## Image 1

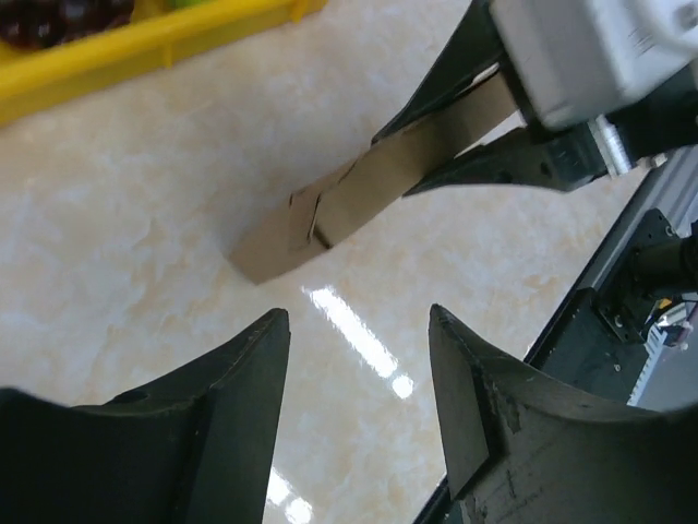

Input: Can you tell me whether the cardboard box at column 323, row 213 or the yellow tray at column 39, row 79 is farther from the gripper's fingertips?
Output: the yellow tray
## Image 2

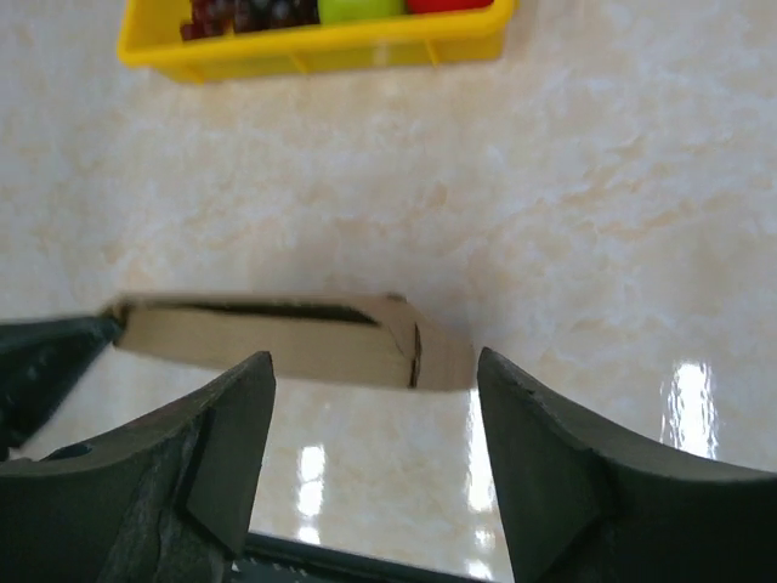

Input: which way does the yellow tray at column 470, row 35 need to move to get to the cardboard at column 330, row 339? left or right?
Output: left
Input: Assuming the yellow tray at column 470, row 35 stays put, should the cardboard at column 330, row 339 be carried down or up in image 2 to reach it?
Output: up
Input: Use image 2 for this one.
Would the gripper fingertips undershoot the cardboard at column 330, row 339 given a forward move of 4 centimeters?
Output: yes
